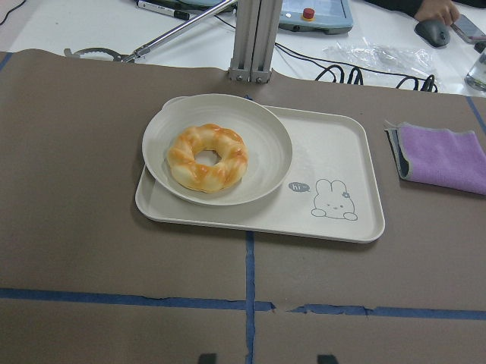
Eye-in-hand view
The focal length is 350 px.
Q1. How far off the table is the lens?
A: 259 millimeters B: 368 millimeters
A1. B

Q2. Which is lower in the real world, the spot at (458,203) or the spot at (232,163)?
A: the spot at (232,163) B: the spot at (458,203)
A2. B

